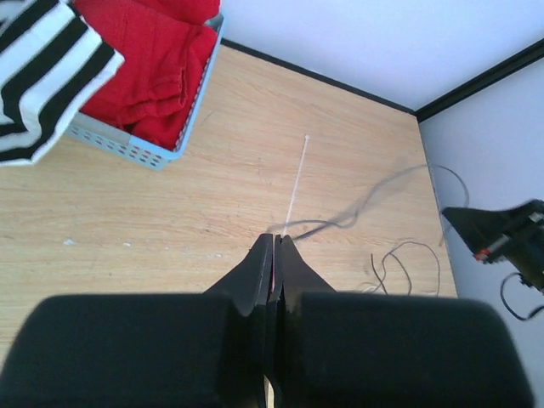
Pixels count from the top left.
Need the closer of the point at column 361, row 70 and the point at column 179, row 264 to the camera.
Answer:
The point at column 179, row 264
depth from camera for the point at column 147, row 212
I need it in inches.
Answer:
18.3 in
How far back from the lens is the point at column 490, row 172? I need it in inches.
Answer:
33.0 in
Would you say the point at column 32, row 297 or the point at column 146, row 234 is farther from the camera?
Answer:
The point at column 146, row 234
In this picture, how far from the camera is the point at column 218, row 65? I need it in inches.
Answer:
24.0 in
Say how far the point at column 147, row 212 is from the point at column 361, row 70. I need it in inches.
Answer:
24.2 in
